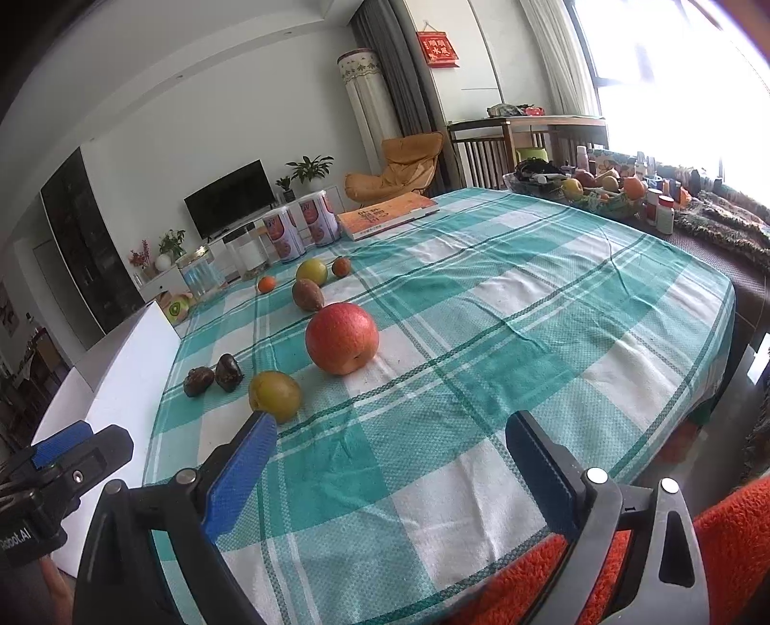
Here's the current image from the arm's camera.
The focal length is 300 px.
the depth move for the apple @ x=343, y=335 to reach the book, relative to the camera, is farther
Sliding the apple over to the book would move it in the image in this vertical direction: up.
